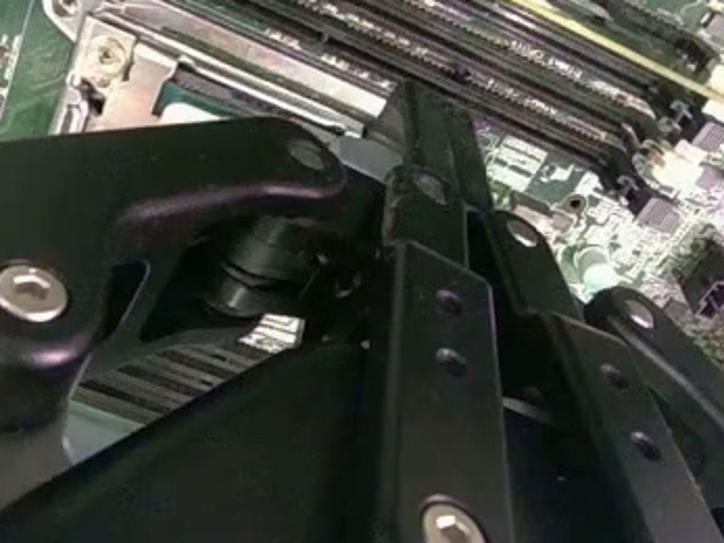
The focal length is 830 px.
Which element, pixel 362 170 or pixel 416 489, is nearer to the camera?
pixel 416 489

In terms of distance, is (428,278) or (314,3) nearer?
(428,278)

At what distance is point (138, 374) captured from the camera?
23.5 cm

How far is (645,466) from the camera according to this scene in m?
0.082

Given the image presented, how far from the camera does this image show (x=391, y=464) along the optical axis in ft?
0.226

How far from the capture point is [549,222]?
0.199 metres

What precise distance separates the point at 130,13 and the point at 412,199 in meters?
0.096

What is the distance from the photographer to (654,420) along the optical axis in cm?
9.0

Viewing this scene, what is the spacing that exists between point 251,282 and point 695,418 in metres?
0.058

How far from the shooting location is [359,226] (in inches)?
4.48

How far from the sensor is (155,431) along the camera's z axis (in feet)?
0.235

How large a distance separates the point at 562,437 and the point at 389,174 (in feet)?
0.157

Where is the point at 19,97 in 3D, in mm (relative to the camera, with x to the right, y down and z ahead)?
(-80, -41, 189)

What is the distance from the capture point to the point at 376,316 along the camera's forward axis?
9.0 centimetres

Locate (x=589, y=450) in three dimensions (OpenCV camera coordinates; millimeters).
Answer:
(23, 18, 85)

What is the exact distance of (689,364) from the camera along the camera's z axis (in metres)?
0.112

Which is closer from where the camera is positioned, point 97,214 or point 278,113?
point 97,214

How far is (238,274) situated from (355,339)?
2.0 centimetres

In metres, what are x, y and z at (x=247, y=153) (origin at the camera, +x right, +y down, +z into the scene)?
(-0.014, -0.015, 0.103)

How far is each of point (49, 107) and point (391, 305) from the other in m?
0.135

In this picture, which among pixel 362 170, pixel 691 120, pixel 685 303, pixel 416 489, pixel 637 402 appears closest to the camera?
pixel 416 489

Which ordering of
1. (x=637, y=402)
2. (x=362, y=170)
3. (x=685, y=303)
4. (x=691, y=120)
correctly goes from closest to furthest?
(x=637, y=402) → (x=362, y=170) → (x=691, y=120) → (x=685, y=303)
